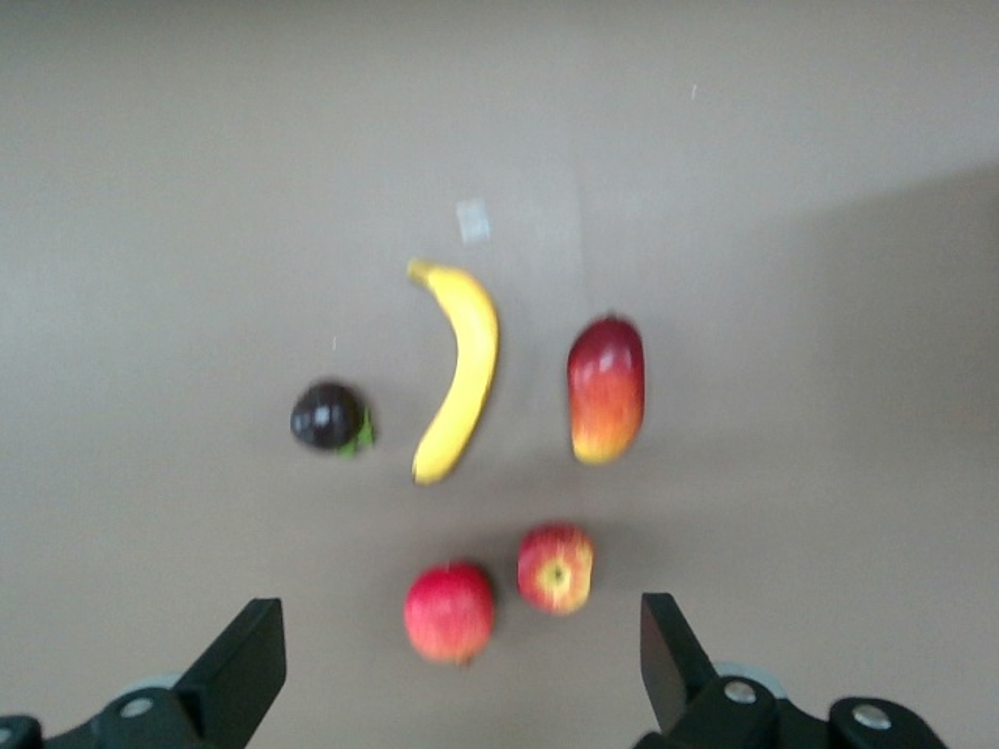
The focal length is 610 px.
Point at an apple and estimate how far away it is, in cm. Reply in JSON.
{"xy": [556, 550], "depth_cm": 48.0}
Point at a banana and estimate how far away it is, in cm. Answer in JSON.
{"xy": [465, 303], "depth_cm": 50.3}
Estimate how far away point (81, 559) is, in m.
0.575
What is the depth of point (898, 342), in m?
0.513
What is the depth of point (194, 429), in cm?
55.6
